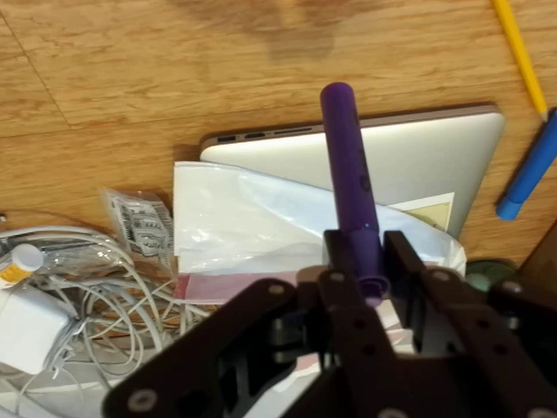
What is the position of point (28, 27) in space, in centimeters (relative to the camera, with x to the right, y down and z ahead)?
(-13.6, -9.9, 23.5)

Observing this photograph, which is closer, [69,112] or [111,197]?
[69,112]

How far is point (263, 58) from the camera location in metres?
0.260

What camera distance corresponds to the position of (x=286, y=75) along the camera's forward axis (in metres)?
0.270

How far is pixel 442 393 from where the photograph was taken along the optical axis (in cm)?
8.5

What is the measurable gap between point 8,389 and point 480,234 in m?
0.544

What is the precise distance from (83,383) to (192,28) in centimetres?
42.3

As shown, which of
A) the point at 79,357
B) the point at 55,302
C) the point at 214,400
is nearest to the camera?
the point at 214,400

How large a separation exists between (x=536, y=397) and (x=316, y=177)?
25.6 cm

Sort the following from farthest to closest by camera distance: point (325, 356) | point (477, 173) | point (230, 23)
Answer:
point (477, 173)
point (230, 23)
point (325, 356)

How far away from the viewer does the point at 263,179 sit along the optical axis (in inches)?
12.18

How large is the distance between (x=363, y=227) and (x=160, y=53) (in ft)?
0.551

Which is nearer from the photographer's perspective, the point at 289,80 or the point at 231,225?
the point at 289,80

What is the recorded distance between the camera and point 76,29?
0.782ft

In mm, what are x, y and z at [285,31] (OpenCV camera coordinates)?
(4, -103, 247)

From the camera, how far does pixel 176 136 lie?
301 mm

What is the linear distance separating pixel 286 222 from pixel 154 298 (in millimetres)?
165

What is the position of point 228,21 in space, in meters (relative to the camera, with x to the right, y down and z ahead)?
(-0.028, -0.105, 0.240)

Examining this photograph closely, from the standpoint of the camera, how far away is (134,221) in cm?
35.0

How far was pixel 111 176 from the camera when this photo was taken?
32.7cm

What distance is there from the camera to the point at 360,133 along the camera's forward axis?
7.52 inches

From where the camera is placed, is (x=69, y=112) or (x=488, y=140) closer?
(x=69, y=112)

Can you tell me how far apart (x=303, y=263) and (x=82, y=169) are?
191 mm
